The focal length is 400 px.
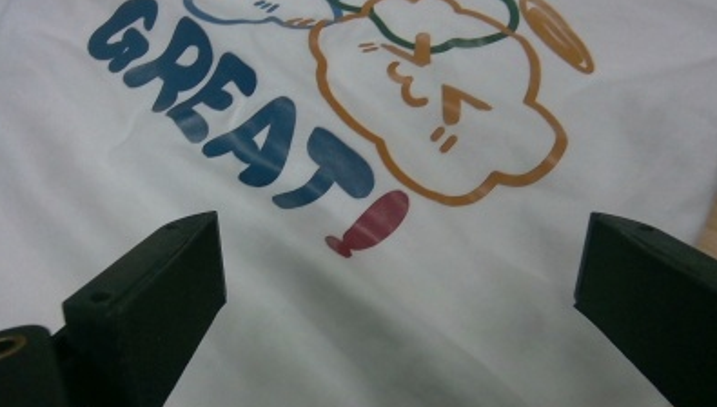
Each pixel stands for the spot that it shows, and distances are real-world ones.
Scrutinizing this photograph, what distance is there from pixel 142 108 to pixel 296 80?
6.3 centimetres

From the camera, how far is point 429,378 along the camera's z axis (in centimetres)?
11.3

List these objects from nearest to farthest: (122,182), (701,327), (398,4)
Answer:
(701,327) → (122,182) → (398,4)

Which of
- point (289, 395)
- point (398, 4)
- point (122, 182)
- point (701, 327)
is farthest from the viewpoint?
point (398, 4)

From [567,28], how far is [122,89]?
18.3 cm

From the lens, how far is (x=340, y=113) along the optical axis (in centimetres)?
14.4

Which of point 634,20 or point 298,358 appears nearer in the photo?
point 298,358

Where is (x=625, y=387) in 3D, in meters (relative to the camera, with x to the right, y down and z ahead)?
(0.073, 0.051, 0.107)

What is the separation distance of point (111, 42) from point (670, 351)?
21.7 centimetres

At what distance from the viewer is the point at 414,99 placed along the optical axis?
0.15m

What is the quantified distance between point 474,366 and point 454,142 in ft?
0.25

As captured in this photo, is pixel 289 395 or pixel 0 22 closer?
pixel 289 395

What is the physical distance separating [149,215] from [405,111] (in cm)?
9.8

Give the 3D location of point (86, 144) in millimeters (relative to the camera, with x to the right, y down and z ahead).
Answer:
(-105, -23, 152)

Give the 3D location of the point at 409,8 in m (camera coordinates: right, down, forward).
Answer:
(0.022, -0.086, 0.172)

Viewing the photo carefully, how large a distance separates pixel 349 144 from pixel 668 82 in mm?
124

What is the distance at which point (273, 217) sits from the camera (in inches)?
5.12

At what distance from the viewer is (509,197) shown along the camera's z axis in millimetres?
133

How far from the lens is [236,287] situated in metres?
0.12

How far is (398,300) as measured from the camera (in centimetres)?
12.2

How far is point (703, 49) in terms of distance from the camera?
0.15m

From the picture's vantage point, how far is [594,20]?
16.2 centimetres

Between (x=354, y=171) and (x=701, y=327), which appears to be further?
(x=354, y=171)
